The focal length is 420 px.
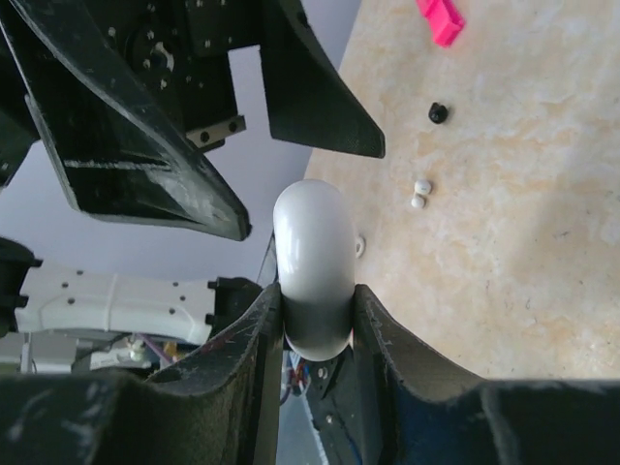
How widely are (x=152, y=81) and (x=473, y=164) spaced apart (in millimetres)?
265

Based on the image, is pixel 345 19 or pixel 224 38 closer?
pixel 224 38

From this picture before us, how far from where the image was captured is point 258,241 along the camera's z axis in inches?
33.95

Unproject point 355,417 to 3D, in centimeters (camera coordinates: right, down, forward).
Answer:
(4.9, 19.8, 44.4)

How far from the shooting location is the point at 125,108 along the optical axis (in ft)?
0.47

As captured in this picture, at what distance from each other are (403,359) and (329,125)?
157mm

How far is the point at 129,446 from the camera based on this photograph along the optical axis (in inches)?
1.41

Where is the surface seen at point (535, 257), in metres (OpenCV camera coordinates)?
(0.154, 0.017, 0.277)

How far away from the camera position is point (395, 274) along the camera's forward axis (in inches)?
16.93

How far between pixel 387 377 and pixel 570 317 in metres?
0.23

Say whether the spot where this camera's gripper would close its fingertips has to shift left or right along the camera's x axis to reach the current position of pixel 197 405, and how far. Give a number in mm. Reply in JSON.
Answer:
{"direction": "left", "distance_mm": 16}

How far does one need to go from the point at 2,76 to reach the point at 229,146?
52.8 cm

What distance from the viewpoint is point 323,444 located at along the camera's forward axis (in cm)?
49.3

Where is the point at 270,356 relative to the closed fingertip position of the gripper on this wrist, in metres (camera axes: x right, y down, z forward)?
(-0.013, 0.008, -0.050)

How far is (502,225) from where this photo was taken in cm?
31.0

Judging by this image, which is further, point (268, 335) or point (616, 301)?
point (616, 301)

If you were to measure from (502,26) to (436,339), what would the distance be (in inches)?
10.77

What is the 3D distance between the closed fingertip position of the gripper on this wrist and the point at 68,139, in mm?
114

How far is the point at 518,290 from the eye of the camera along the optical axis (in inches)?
11.25

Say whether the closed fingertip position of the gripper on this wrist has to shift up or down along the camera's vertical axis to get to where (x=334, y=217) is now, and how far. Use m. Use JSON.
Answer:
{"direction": "up", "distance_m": 0.026}

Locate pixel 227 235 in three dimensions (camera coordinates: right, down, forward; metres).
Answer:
(-0.029, 0.001, 0.150)

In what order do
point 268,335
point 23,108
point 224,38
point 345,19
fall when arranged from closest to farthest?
point 268,335 → point 224,38 → point 23,108 → point 345,19

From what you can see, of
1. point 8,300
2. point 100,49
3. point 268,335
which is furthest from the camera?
point 8,300

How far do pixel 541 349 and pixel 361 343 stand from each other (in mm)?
208

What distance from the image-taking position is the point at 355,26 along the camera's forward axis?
0.66m

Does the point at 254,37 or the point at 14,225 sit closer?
the point at 254,37

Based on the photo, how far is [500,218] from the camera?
312mm
